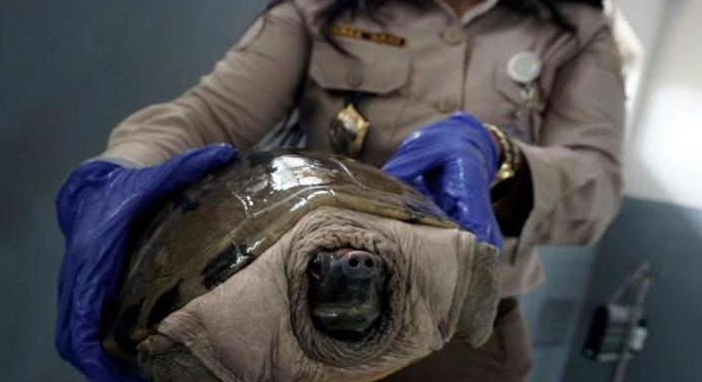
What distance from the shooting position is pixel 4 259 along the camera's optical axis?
0.75m

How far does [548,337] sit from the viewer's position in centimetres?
215

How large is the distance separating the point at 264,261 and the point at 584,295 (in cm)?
215

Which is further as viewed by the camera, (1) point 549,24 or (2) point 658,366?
(2) point 658,366

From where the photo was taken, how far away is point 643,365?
210 centimetres

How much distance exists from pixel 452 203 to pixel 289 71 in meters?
0.32

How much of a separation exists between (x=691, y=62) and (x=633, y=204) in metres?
0.55

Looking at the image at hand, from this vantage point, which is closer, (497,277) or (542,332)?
(497,277)

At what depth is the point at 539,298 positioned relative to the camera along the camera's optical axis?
2.04 m

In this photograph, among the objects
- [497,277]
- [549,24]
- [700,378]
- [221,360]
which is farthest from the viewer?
[700,378]

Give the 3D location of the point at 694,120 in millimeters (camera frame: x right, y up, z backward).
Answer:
(1209, 250, -2060)

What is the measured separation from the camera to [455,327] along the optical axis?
0.47 metres

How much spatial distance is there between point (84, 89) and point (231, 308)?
1.81 feet

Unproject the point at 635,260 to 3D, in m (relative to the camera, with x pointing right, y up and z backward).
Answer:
(1.04, -0.26, -2.15)

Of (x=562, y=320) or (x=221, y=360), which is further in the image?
(x=562, y=320)

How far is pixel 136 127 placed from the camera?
27.4 inches

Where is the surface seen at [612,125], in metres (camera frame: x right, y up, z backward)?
(0.33, 0.08, -0.74)

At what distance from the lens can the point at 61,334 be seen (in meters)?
0.55

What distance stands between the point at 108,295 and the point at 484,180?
0.38 m

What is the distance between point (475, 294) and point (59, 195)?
451 millimetres

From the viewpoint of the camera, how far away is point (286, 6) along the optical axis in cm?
78

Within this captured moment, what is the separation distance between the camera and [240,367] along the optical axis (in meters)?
0.38

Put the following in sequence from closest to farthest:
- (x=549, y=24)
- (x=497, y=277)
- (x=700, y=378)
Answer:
(x=497, y=277) → (x=549, y=24) → (x=700, y=378)
